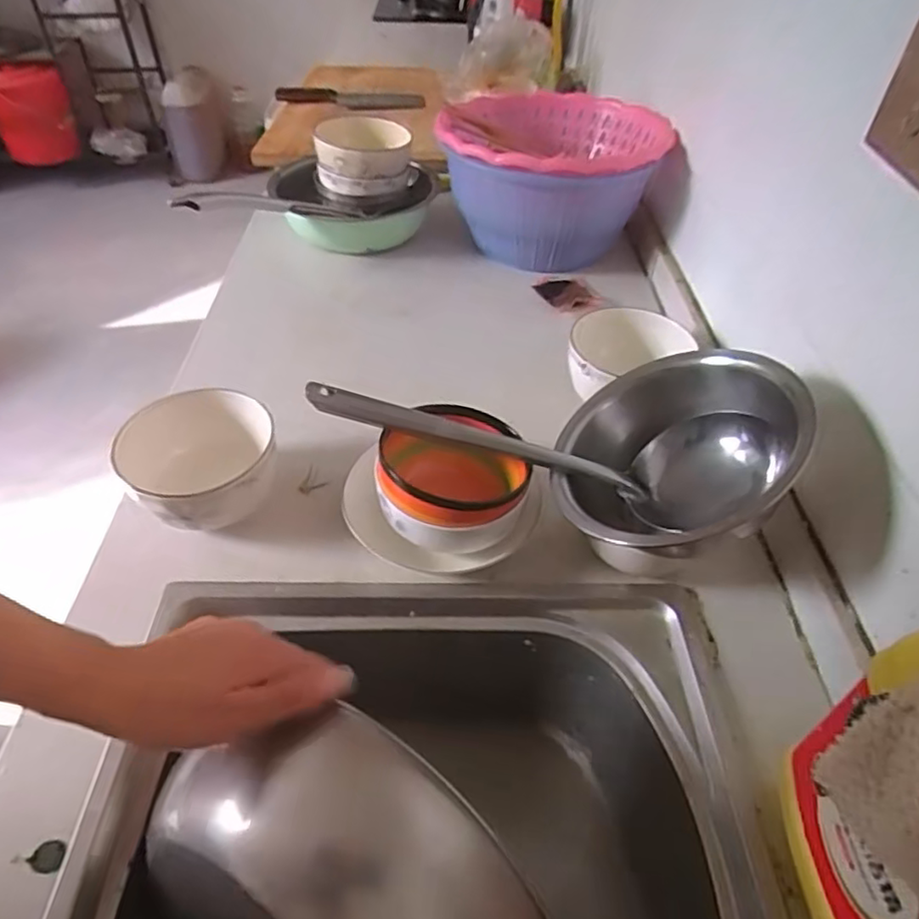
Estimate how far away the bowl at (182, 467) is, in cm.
56.5
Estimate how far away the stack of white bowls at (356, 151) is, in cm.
90.3
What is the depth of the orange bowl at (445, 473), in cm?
53.4
